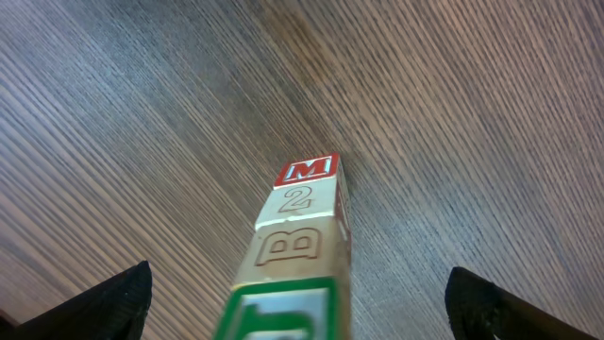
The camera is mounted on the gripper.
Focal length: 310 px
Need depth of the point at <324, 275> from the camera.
approximately 7.9 centimetres

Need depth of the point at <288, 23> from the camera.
approximately 14.0 centimetres

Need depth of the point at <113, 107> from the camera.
approximately 17.0 centimetres

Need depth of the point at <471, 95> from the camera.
approximately 14.0 centimetres

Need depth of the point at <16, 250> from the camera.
approximately 23.3 centimetres

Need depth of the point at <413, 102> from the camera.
approximately 14.5 centimetres

